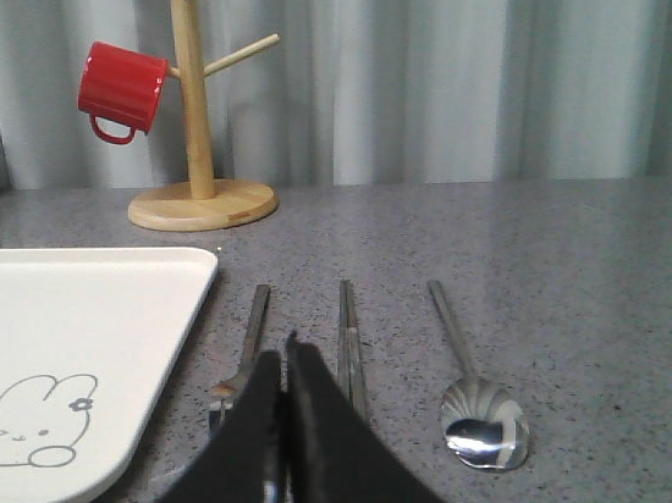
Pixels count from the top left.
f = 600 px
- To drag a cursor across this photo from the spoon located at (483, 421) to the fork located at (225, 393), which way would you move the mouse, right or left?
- left
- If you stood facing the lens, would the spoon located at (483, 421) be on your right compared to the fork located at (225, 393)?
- no
